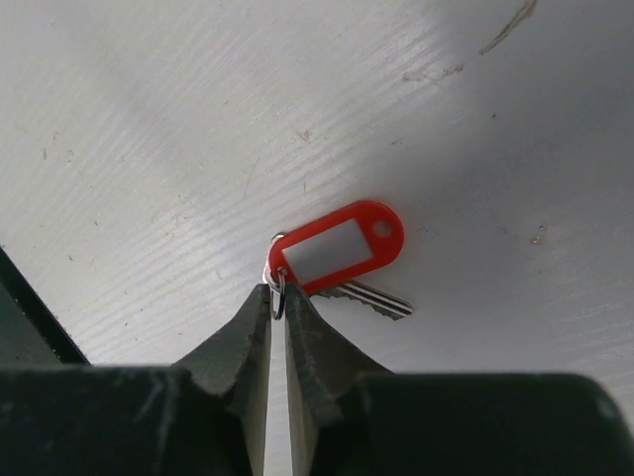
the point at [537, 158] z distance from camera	0.12 meters
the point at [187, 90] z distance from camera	0.14 meters
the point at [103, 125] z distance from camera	0.15 meters
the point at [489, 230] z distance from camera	0.13 meters
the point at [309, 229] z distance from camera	0.14 meters
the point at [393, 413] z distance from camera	0.03 meters
